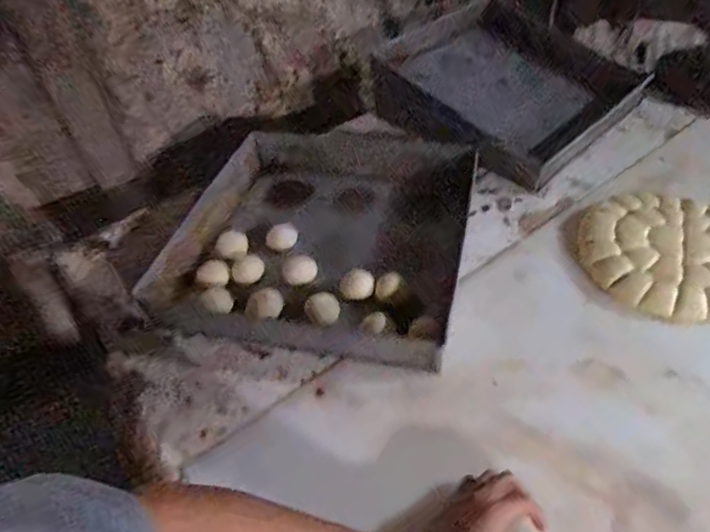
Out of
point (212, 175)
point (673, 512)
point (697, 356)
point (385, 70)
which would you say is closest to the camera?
point (673, 512)

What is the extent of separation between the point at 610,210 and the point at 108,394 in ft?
2.46

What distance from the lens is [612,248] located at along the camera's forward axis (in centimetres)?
69.8

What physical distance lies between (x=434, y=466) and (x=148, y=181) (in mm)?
536

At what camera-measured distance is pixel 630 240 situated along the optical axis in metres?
0.70

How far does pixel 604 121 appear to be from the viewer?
35.45 inches

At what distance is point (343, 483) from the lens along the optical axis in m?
0.56

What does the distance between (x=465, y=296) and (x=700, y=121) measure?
0.66 m

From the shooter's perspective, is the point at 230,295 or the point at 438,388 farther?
the point at 230,295

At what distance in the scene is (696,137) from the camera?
89.6cm

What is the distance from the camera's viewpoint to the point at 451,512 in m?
0.47

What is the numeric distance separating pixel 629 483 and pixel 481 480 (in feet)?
0.51

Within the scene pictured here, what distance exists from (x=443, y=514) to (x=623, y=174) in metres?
0.66

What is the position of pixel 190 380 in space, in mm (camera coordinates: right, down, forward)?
(-205, 144, 652)

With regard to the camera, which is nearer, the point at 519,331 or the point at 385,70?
the point at 519,331

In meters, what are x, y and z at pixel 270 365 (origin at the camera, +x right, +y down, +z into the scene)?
(-0.106, 0.127, 0.653)

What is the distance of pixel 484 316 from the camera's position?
0.66 meters

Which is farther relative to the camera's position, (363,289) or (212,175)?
(212,175)

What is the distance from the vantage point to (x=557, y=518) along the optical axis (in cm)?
49.4

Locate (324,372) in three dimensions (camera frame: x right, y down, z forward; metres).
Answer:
(-0.037, 0.134, 0.637)

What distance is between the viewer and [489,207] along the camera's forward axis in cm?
80.0

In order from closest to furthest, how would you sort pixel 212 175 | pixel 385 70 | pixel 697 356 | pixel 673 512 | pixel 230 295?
pixel 673 512 → pixel 697 356 → pixel 230 295 → pixel 212 175 → pixel 385 70

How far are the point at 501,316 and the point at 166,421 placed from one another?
43.8 centimetres
